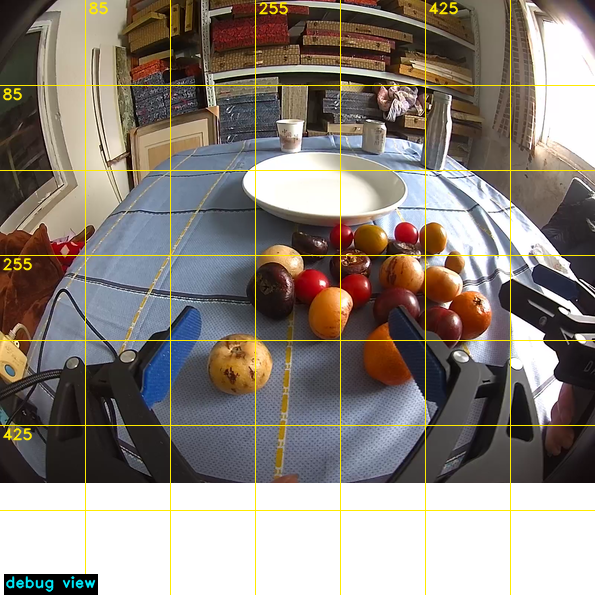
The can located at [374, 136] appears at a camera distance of 53.0 centimetres.
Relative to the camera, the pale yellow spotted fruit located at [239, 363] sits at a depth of 11.9 centimetres.
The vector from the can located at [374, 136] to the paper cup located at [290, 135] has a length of 22.1 centimetres.
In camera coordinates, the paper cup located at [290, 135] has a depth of 53.4 centimetres.
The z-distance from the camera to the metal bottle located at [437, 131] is 43.7 centimetres.
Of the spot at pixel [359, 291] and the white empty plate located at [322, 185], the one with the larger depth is the white empty plate located at [322, 185].
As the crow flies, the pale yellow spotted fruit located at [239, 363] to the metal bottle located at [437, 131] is 61.3 centimetres.
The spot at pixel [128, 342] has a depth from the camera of 16.1 centimetres.
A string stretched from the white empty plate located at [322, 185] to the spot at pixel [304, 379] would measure 31.2 centimetres.
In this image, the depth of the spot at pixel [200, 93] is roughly 115.9 centimetres.
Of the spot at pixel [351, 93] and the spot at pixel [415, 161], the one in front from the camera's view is the spot at pixel [415, 161].
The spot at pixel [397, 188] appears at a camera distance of 33.0 centimetres.
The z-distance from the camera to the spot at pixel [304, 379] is 14.6 centimetres.
